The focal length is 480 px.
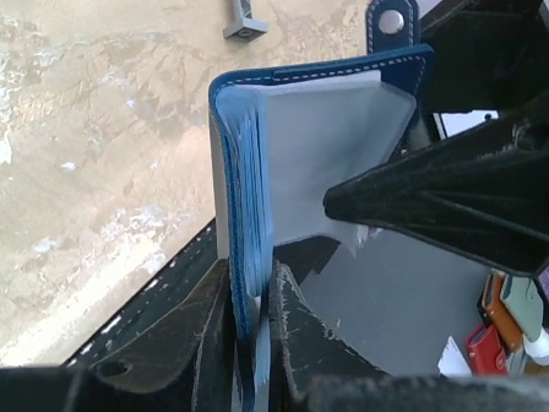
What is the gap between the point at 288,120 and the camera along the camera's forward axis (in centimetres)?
16.5

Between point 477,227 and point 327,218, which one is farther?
point 327,218

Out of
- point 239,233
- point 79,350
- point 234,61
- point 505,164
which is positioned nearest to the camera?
point 239,233

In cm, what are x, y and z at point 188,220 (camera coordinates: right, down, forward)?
(-7.5, 1.2, 41.7)

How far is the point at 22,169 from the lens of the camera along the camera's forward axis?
32.9 cm

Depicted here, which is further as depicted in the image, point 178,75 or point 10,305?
point 178,75

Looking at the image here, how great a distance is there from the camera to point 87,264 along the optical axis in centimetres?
35.2

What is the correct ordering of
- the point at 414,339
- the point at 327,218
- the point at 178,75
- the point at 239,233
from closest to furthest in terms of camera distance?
the point at 239,233
the point at 327,218
the point at 178,75
the point at 414,339

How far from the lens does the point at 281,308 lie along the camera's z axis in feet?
0.335

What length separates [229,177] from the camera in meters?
0.126

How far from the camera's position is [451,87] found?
0.208 metres

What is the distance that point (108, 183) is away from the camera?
370 mm

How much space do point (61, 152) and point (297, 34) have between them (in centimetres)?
31.2

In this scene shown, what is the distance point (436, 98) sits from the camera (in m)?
0.213

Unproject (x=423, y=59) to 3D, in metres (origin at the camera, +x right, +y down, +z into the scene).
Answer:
(0.052, -0.051, 0.164)

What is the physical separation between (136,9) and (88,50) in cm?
6.5

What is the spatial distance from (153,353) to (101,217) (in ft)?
1.005

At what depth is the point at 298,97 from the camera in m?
0.162

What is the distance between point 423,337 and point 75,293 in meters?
0.456

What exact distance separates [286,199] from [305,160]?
1.7 centimetres

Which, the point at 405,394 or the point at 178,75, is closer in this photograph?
the point at 405,394

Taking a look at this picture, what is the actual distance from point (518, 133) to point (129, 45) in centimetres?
34.4

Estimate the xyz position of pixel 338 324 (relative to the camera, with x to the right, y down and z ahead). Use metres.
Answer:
(0.012, 0.023, 0.093)
